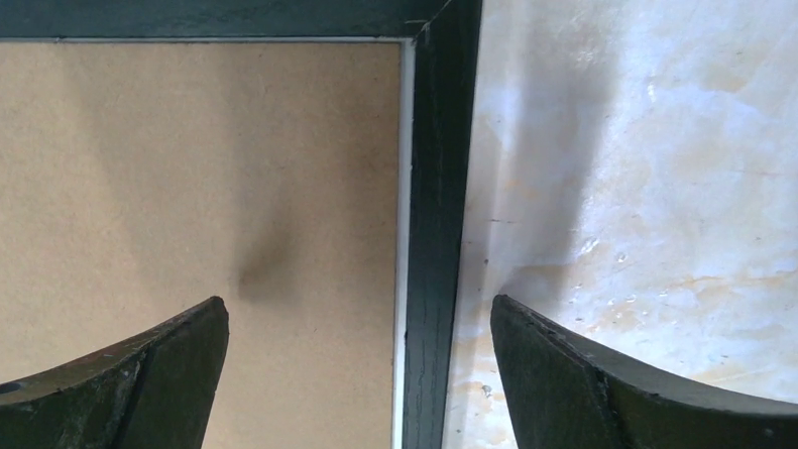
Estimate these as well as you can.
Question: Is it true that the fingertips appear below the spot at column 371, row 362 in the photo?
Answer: no

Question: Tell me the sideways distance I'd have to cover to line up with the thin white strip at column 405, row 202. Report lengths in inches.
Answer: right: 0.6 in

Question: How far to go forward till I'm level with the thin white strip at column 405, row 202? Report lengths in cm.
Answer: approximately 1.7 cm

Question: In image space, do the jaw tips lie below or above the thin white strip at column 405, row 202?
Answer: below

